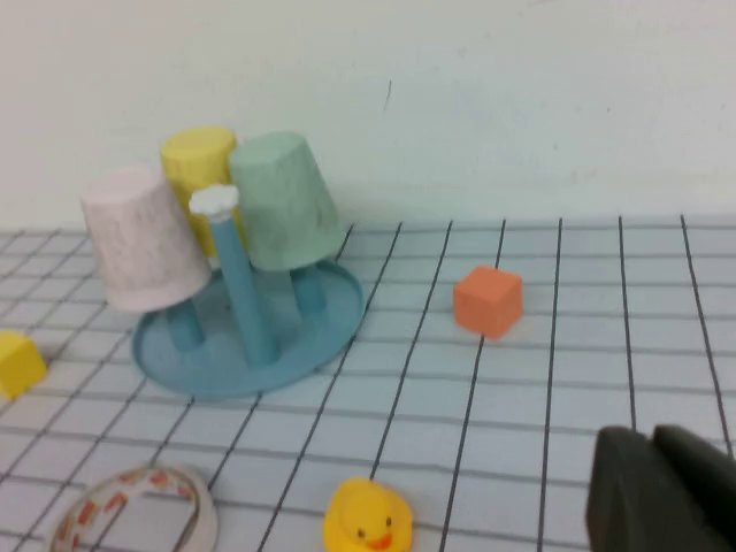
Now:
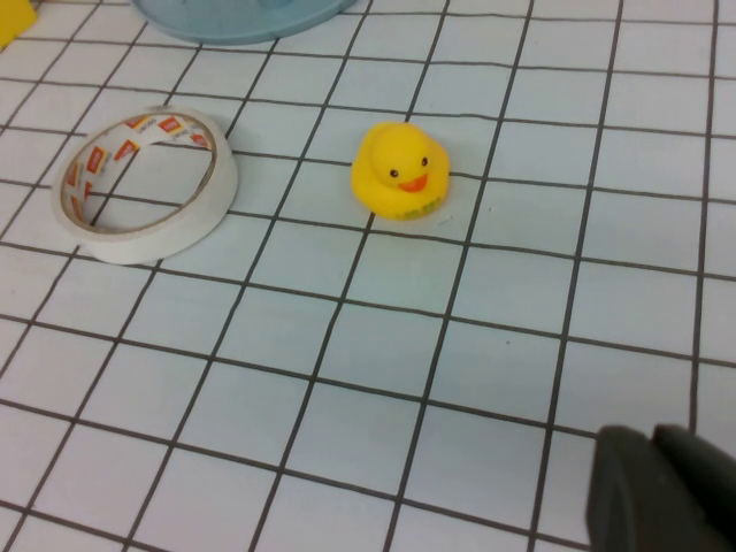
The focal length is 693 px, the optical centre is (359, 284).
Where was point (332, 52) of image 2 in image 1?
[308, 405]
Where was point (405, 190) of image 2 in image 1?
[372, 547]
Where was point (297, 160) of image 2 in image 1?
[273, 511]
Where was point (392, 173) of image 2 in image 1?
[360, 533]
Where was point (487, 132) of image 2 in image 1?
[445, 484]
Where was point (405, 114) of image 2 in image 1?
[371, 467]
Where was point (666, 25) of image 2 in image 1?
[589, 388]
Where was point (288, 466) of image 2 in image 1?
out of view
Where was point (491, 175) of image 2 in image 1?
[451, 527]
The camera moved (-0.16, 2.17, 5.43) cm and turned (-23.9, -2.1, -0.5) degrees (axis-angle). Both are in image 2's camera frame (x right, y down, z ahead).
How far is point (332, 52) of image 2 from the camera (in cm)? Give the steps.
Match in image 1: (308, 405)
Lens distortion: small
With the camera's turn undone = (308, 405) rotated by (23.9, 2.1, 0.5) degrees = (333, 111)
Parallax in y = 111 − 52 = 59 px
Pixels from centre = 111 − 284 = -173 px
Depth = (focal length × move down − pixels from centre × move ahead) / parallax = (693 × 2.17 − (-173) × 5.43) / 59 = (1503.81 − (-939.39)) / 59 = 2443.2 / 59 = 41.4 cm
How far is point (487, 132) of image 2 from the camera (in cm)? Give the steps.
Match in image 1: (445, 484)
Lens distortion: small
With the camera's turn undone = (445, 484) rotated by (23.9, 2.1, 0.5) degrees = (468, 190)
Parallax in y = 190 − 132 = 58 px
Pixels from centre = 190 − 284 = -94 px
Depth = (focal length × move down − pixels from centre × move ahead) / parallax = (693 × 2.17 − (-94) × 5.43) / 58 = (1503.81 − (-510.42)) / 58 = 2014.23 / 58 = 34.7 cm
